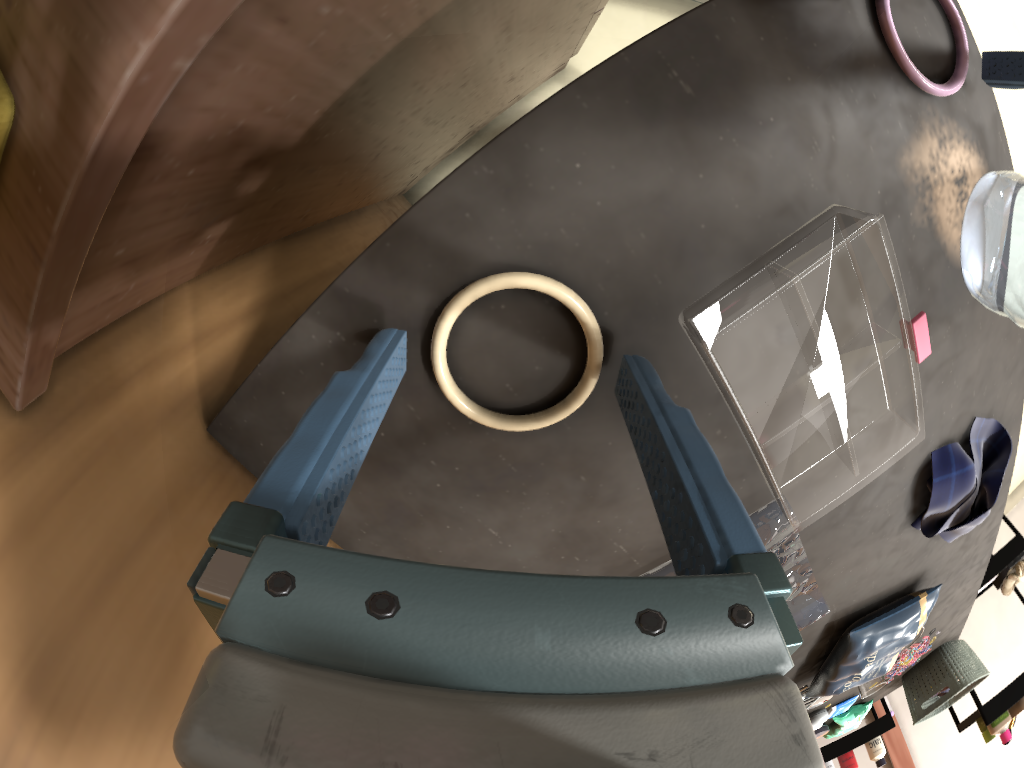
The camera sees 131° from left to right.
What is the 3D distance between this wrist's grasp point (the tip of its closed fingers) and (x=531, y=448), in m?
0.051

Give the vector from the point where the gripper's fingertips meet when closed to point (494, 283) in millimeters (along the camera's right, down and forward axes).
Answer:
(-7, -27, -11)

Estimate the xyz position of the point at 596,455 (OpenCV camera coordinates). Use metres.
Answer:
(0.039, 0.033, 0.202)

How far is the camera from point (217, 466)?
199 millimetres

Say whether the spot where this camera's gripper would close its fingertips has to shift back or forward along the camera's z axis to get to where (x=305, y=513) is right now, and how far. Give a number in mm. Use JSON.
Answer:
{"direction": "back", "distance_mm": 89}

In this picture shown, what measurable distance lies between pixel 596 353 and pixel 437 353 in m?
0.061

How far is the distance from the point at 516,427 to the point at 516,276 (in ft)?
0.209

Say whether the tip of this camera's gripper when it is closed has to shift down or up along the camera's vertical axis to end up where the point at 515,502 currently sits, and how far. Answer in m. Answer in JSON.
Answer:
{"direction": "down", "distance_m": 0.067}

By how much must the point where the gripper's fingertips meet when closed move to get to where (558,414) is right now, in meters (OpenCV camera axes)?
(0.019, 0.021, 0.015)

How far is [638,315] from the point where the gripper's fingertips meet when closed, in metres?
0.053

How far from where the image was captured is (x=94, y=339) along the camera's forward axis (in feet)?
0.526

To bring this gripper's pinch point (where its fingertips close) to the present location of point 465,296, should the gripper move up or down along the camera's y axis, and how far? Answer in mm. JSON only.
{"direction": "up", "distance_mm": 23}

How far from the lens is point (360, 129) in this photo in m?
0.271

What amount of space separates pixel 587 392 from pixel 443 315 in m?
0.064

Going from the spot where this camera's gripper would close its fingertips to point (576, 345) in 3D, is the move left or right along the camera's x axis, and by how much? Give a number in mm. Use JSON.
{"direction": "right", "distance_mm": 25}

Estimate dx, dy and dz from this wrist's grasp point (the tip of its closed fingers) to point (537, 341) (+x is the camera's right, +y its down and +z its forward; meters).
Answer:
(0.009, -0.008, 0.008)

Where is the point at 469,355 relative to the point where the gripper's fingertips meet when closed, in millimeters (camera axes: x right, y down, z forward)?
(-18, -3, 11)

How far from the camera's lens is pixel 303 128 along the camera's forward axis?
0.197 meters

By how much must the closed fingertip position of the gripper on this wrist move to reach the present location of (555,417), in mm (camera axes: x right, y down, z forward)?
(17, 22, 16)

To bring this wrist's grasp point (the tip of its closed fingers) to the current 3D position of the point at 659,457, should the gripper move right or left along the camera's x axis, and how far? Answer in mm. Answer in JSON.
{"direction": "right", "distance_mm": 39}
